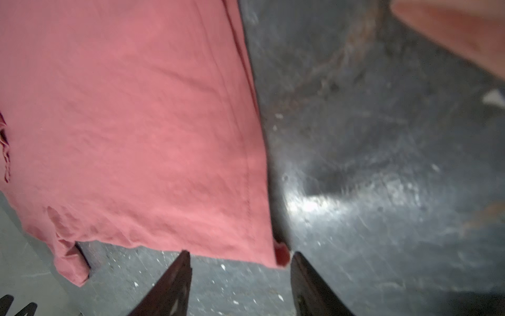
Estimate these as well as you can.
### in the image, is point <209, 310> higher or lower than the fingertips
lower

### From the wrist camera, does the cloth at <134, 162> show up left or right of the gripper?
left

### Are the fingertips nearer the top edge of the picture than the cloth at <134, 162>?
no

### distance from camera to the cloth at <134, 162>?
16.9 centimeters

